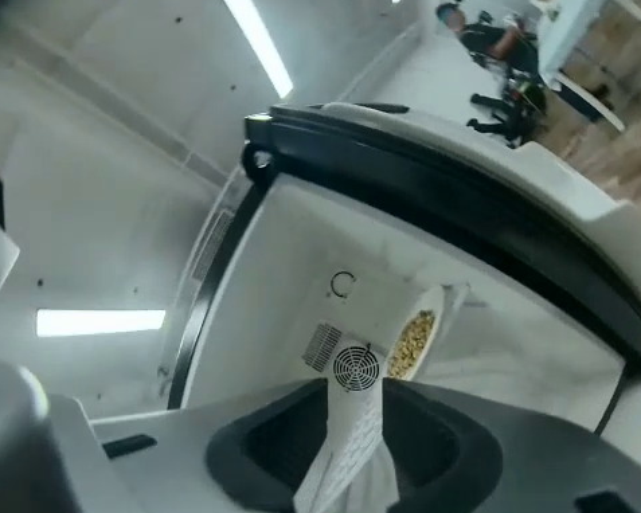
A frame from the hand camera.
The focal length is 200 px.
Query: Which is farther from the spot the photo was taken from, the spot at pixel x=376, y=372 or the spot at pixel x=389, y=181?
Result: The spot at pixel x=376, y=372.
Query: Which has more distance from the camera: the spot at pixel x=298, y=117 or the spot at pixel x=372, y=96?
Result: The spot at pixel x=372, y=96.
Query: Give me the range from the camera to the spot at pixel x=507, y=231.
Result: 9.4 cm.
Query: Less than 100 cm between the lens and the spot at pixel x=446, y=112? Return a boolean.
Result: False
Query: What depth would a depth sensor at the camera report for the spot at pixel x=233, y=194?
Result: 252.4 cm.
